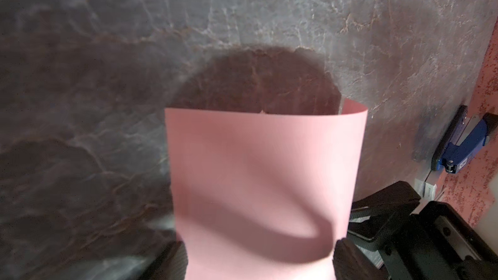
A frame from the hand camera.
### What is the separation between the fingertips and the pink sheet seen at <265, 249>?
approximately 0.4cm

